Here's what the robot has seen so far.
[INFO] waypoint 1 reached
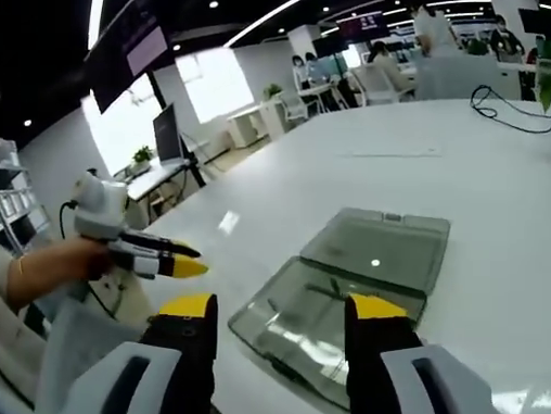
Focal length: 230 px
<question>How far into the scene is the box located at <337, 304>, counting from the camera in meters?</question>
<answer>0.24 m</answer>
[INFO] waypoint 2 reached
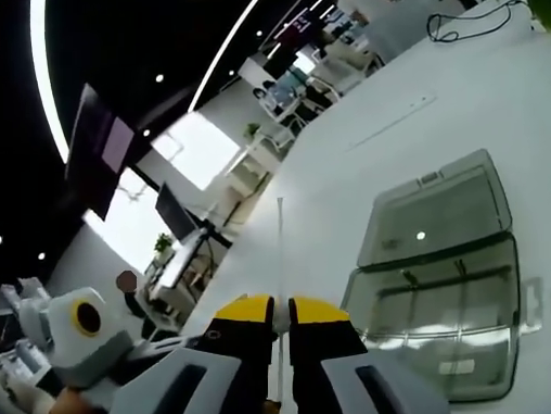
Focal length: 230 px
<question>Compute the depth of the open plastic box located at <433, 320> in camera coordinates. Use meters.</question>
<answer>0.15 m</answer>
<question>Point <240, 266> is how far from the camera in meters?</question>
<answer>0.61 m</answer>
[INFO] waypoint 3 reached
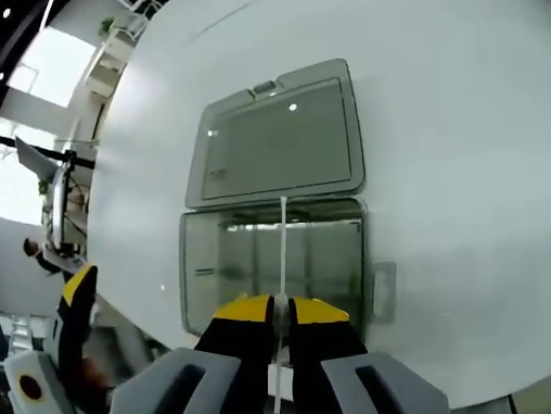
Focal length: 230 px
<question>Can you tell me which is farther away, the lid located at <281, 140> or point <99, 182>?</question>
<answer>point <99, 182></answer>
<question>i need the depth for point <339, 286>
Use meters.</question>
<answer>0.16 m</answer>
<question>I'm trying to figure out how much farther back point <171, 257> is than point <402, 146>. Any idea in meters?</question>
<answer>0.12 m</answer>
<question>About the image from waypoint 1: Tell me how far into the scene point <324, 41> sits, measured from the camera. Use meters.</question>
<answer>2.95 m</answer>
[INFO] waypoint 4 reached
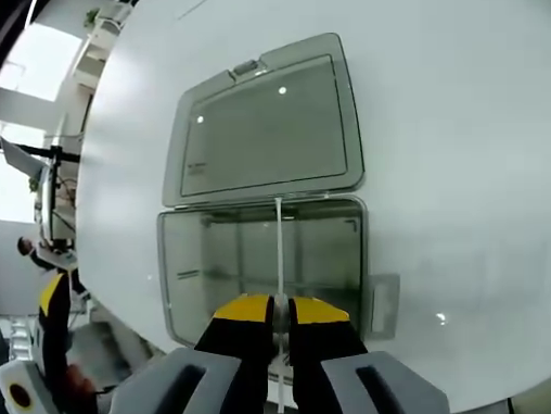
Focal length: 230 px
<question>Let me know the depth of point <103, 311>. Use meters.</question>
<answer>1.29 m</answer>
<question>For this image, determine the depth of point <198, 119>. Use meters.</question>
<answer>0.19 m</answer>
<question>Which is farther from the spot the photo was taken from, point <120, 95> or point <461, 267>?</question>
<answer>point <120, 95></answer>
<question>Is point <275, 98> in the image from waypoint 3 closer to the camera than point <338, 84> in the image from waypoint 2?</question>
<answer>yes</answer>
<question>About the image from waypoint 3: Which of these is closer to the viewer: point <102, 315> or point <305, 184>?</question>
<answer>point <305, 184></answer>
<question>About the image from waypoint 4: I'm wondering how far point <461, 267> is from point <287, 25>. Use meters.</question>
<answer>0.26 m</answer>
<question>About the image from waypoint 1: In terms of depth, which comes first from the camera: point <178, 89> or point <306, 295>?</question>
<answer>point <306, 295></answer>
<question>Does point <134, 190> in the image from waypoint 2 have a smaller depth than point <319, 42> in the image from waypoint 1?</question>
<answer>no</answer>
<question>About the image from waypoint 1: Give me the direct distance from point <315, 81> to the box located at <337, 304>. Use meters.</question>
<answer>4.41 m</answer>
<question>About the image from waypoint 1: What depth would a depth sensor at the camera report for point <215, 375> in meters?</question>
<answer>0.20 m</answer>
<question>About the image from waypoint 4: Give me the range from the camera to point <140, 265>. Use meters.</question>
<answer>0.27 m</answer>
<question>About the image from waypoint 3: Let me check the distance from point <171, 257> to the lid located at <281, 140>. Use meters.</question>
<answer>0.21 m</answer>
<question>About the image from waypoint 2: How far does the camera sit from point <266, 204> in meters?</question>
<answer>0.81 m</answer>
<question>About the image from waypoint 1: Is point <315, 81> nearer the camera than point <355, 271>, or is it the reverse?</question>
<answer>point <355, 271></answer>
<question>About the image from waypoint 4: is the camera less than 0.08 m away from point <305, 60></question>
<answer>no</answer>
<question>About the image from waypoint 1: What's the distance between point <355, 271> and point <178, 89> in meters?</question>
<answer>5.26 m</answer>
